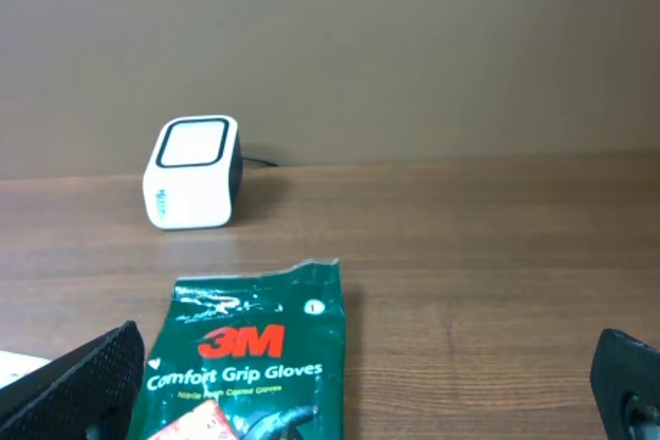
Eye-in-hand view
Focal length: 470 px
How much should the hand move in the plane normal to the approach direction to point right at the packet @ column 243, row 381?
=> 7.9 cm left, 16.5 cm down.
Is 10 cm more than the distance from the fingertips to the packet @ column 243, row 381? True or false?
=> False.
